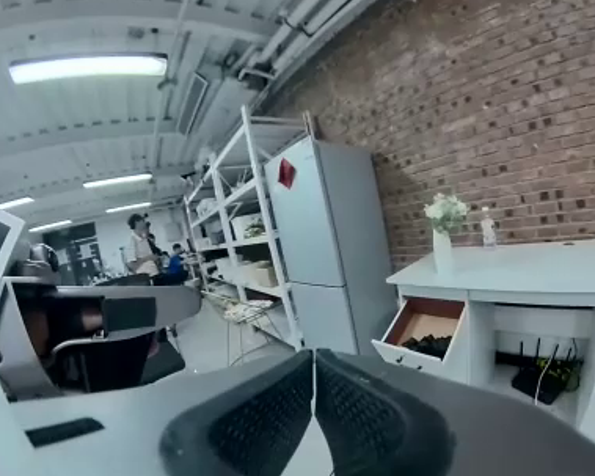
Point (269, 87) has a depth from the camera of 2158 millimetres.
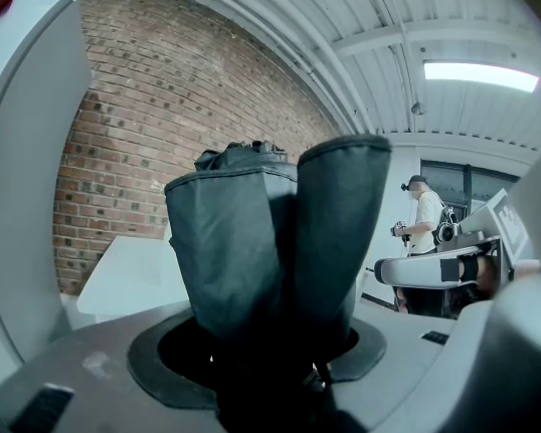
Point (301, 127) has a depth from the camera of 1418 millimetres.
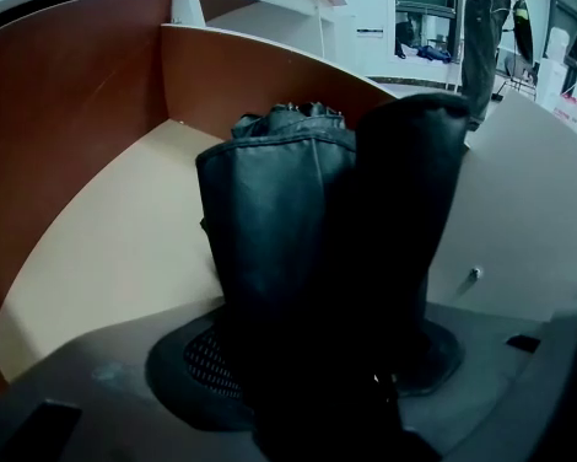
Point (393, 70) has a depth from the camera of 1715 millimetres.
